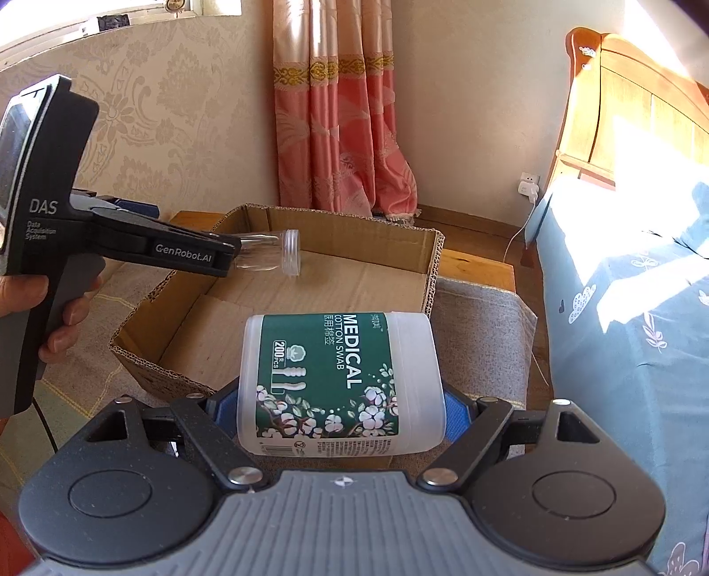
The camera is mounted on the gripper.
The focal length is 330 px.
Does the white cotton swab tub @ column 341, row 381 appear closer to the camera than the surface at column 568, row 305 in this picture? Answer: Yes
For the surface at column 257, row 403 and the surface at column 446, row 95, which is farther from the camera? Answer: The surface at column 446, row 95 is deeper.
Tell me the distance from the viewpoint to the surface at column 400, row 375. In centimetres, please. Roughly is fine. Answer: It's about 12 centimeters away.
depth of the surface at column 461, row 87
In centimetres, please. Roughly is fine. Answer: Roughly 103 centimeters from the viewpoint.
